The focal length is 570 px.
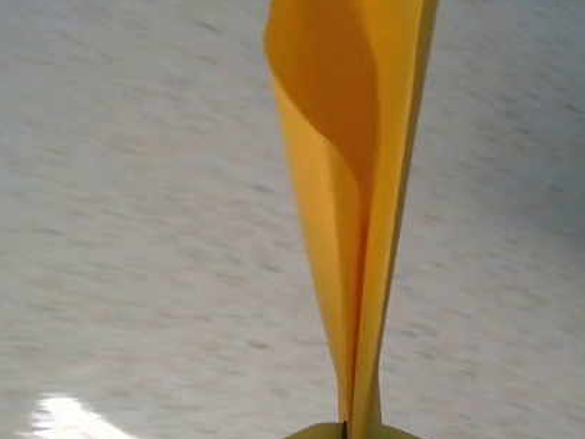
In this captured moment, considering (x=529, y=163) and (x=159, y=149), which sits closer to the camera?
(x=529, y=163)

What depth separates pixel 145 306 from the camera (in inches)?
11.03

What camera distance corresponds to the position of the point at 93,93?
1.000ft

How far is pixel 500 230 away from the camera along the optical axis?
253 mm

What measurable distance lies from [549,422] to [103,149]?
0.824 ft

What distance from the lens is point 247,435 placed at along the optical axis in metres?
0.260

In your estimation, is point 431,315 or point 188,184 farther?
point 188,184

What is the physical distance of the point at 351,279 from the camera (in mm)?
79

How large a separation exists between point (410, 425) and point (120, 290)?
0.502 feet

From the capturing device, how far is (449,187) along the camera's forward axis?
26.1cm

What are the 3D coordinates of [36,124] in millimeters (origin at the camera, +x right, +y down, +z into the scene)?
(-132, -49, 308)

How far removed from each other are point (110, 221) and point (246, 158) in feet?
0.246

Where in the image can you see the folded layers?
(358, 109)

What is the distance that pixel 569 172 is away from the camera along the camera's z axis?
25.2cm

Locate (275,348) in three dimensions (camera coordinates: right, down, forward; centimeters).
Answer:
(-0.8, 6.1, 26.5)

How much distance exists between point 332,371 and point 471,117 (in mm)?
136

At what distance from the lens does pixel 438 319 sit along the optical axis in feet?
0.828
